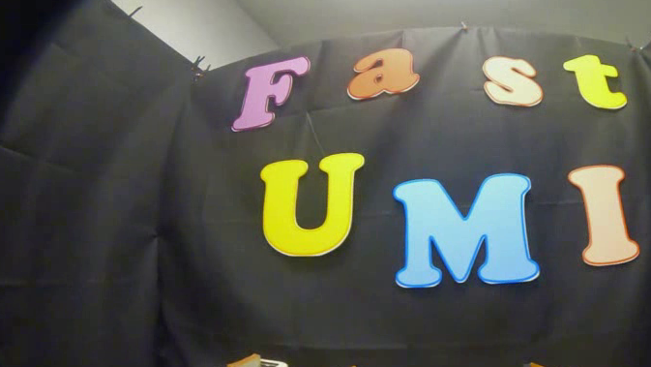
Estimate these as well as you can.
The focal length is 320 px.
Looking through the camera, the spot at pixel (219, 212) is about ninety-six centimetres away.
Comparing the spot at pixel (215, 81) and the spot at pixel (440, 149), the smaller distance from the camera belongs to the spot at pixel (440, 149).
Of the spot at pixel (395, 243) and the spot at pixel (531, 16), the camera is farther from the spot at pixel (531, 16).
As the crow flies, the spot at pixel (440, 149) to the spot at pixel (219, 212) is sixty-eight centimetres.
The scene depth at the spot at pixel (556, 301) is fifty-four centimetres.
The scene depth at the spot at pixel (206, 120) is one hundred sixteen centimetres.
